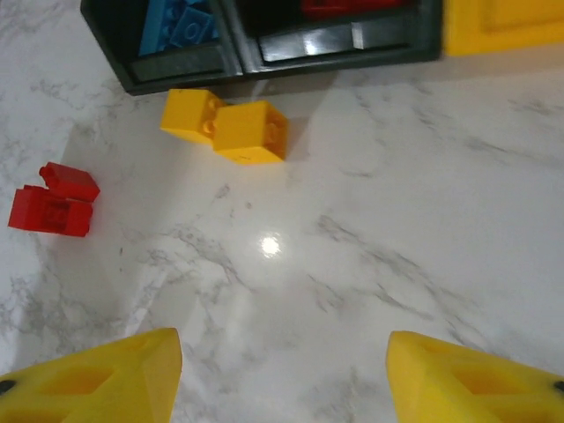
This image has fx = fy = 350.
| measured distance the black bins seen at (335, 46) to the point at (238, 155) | 9 cm |
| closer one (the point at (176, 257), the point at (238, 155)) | the point at (238, 155) |
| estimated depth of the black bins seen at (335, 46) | 20 cm |
